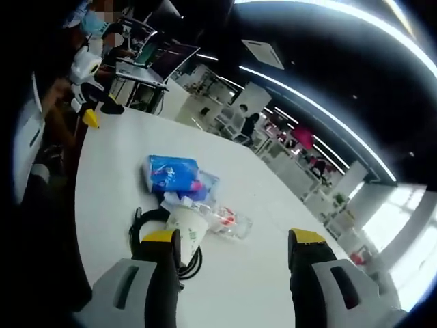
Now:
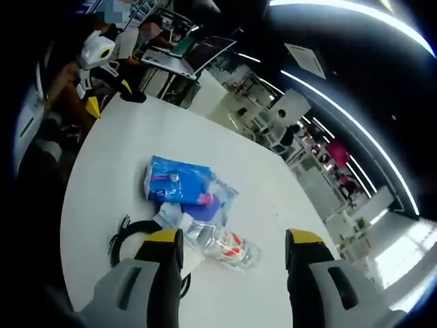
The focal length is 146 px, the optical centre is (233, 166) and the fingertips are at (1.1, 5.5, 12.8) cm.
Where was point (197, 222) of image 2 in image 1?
[195, 203]
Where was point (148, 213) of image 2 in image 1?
[153, 204]
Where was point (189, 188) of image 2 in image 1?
[182, 177]
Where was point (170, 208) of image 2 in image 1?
[170, 196]
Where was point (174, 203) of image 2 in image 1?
[172, 193]
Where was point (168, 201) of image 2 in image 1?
[168, 190]
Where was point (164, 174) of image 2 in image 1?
[161, 168]
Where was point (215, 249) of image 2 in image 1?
[214, 221]
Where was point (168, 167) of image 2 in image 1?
[163, 162]
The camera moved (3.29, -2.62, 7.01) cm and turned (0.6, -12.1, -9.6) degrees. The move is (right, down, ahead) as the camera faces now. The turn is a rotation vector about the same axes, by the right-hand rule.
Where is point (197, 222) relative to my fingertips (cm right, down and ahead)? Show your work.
In image 1: (195, 203)
Lens distortion: small
Corrected for the turn = (195, 203) rotated by (-0.6, 12.1, 9.6) degrees = (221, 199)
Disparity in x = 221 − 197 = 24 px
Pixels from centre = 221 − 233 = -12 px
Depth = (focal length × move right − pixels from centre × move ahead) / disparity = (146 × 3.29 − (-12) × 7.01) / 24 = (480.34 − (-84.12)) / 24 = 564.46 / 24 = 23.5 cm
Right of the camera ≈ -6.3 cm
Down from the camera ≈ 9.7 cm
Offset = (right, down, depth) − fingertips = (-6.3, 9.7, 23.5) − (1.1, 5.5, 12.8) = (-7.4, 4.2, 10.7) cm
Is that point where the fingertips would close? no
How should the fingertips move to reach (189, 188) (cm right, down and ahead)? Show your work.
In image 1: (182, 177)
Lens distortion: small
Corrected for the turn = (182, 177) rotated by (-0.6, 12.1, 9.6) degrees = (213, 172)
Disparity in x = 213 − 189 = 24 px
Pixels from centre = 213 − 233 = -20 px
Depth = (focal length × move right − pixels from centre × move ahead) / disparity = (146 × 3.29 − (-20) × 7.01) / 24 = (480.34 − (-140.2)) / 24 = 620.54 / 24 = 25.9 cm
Right of the camera ≈ -8.1 cm
Down from the camera ≈ 4.0 cm
Offset = (right, down, depth) − fingertips = (-8.1, 4.0, 25.9) − (1.1, 5.5, 12.8) = (-9.2, -1.5, 13.1) cm
Is that point where the fingertips would close? no
